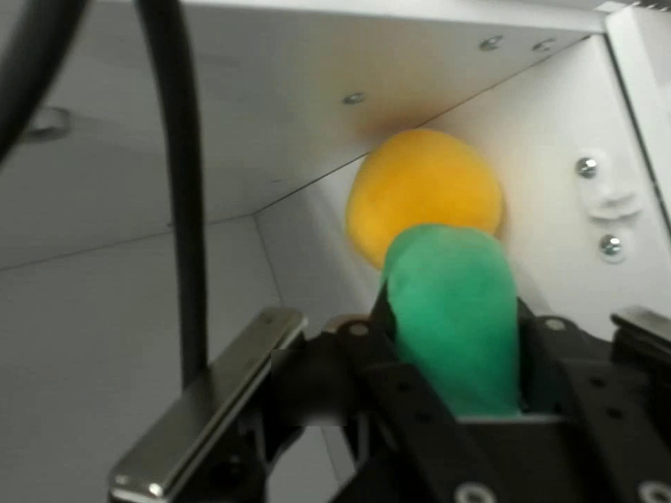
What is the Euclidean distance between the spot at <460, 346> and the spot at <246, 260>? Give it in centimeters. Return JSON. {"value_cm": 28.1}
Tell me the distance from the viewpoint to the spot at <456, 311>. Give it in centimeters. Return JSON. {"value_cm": 13.3}
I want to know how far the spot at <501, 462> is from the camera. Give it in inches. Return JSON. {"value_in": 3.4}
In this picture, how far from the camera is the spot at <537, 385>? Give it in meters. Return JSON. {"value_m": 0.122}
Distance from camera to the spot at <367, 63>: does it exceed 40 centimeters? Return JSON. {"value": false}
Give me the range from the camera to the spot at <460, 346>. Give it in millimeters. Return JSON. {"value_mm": 130}
